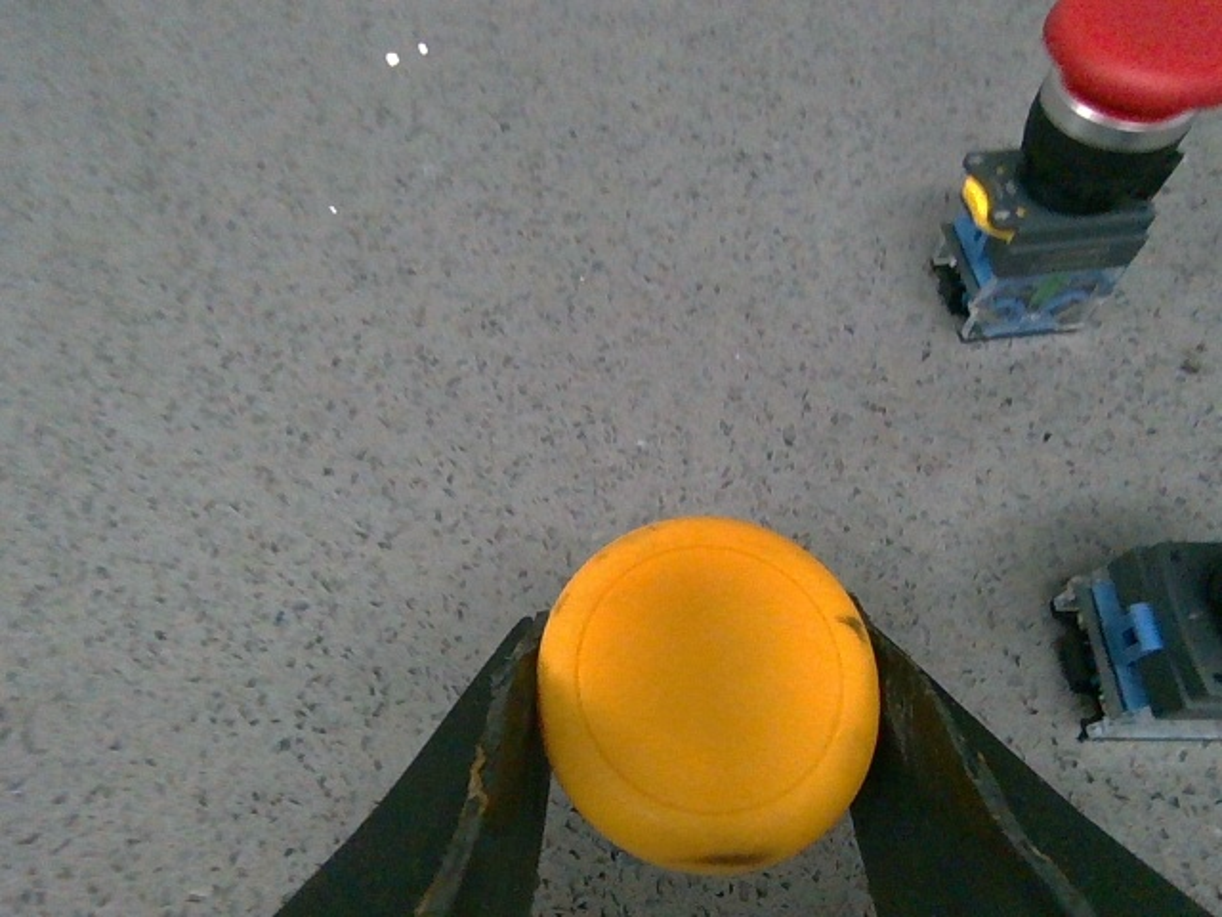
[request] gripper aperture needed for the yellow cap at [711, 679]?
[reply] Something like 3.6 centimeters.
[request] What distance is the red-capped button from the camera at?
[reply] Somewhere near 13.7 centimeters.
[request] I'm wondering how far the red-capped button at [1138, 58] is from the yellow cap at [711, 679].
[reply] My estimate is 14.0 centimeters.
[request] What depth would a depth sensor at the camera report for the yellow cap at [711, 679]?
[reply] Its depth is about 8.2 centimeters.
